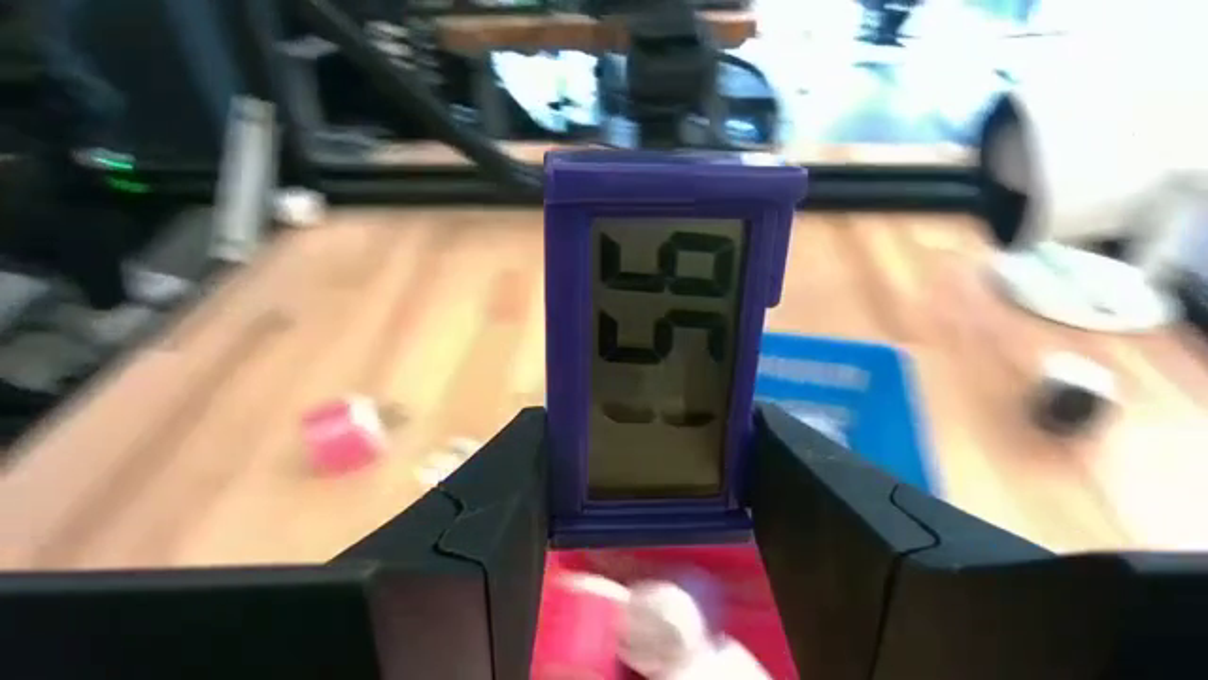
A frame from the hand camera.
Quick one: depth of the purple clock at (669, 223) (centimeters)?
It's about 8.4 cm away.
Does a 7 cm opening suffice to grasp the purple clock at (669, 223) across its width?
Yes.
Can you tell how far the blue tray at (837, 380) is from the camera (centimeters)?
Its depth is about 32.6 cm.
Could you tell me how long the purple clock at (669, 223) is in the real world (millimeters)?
Probably 59 mm.
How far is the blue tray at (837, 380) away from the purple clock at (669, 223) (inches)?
The distance is about 10.7 in.
